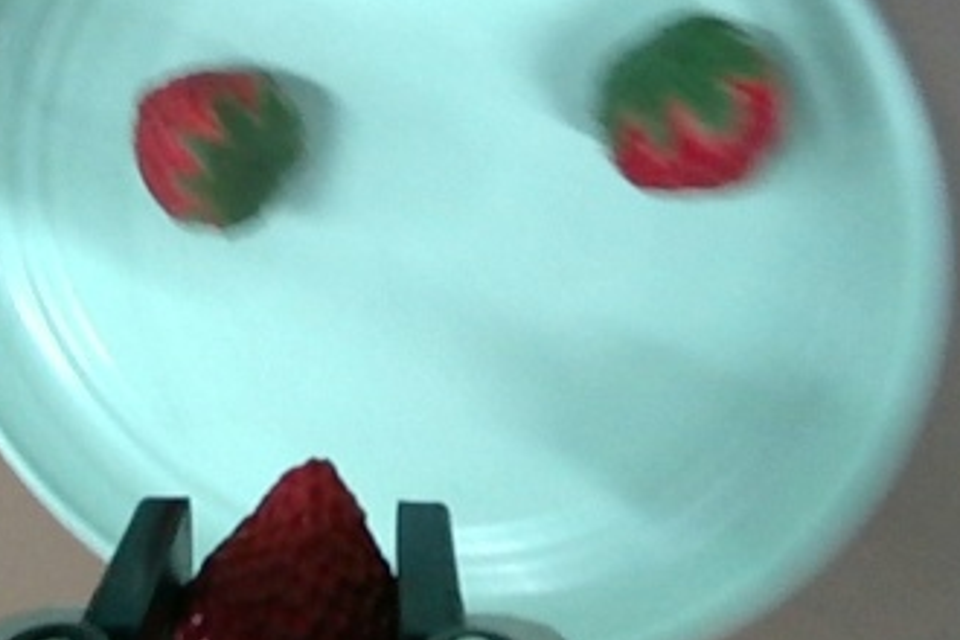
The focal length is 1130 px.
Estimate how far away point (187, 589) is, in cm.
15.1
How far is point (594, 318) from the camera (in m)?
0.231
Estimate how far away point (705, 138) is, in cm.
18.4
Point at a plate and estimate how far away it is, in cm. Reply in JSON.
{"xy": [658, 400], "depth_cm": 23.3}
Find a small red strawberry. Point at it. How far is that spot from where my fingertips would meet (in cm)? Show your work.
Where the fingertips would meet: at (290, 607), depth ≈ 16.4 cm
Small red strawberry: at (213, 132), depth ≈ 20.4 cm
Forward = object depth - fingertip depth = 20.4 - 16.4 = 4.0 cm
Right of the fingertips ≈ -1.6 cm
Down from the fingertips ≈ -7.1 cm
Straight-line distance = sqrt(forward^2 + right^2 + down^2) = sqrt(4.0^2 + (-1.6)^2 + (-7.1)^2) = 8.3 cm
